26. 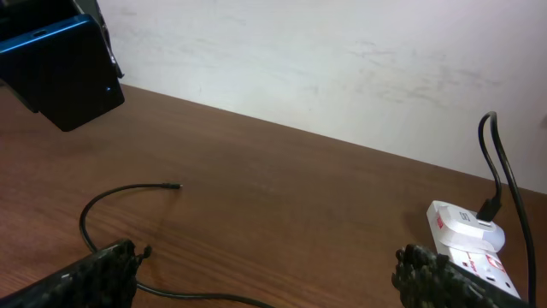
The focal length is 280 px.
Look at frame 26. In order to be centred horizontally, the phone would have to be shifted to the right.
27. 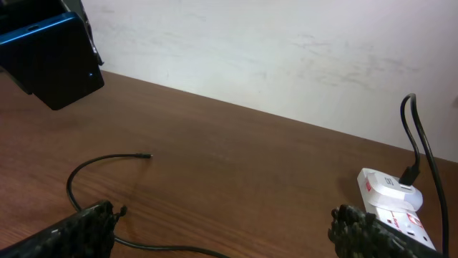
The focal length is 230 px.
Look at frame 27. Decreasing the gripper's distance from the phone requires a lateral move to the left.
